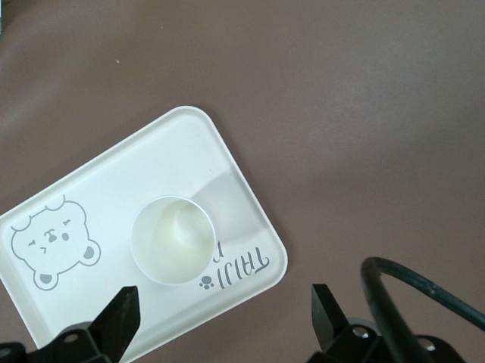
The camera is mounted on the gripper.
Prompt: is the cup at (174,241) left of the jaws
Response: yes

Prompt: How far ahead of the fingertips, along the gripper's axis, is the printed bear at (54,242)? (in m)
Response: 0.184 m ahead.

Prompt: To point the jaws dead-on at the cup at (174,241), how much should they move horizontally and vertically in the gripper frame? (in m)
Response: Move 0.067 m to the left and 0.027 m down.

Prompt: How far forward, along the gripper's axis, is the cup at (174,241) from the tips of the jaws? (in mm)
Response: The cup at (174,241) is 169 mm ahead.

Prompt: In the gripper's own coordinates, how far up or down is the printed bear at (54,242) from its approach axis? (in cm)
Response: Move the gripper 3.3 cm down.

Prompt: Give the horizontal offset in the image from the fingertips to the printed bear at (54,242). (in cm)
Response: 21.4 cm to the left, approximately.

